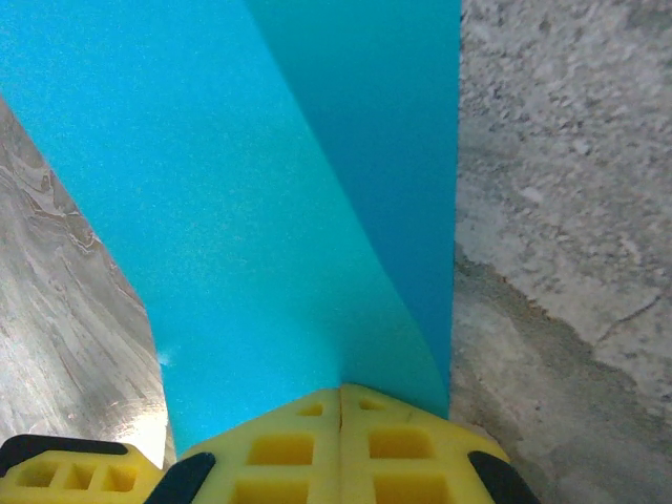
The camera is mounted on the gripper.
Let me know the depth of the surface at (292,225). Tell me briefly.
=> The camera is 9.2 centimeters from the surface at (292,225).
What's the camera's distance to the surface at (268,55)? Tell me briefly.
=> Close to 8.6 centimeters.
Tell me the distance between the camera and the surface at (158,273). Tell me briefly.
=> Roughly 12.9 centimeters.
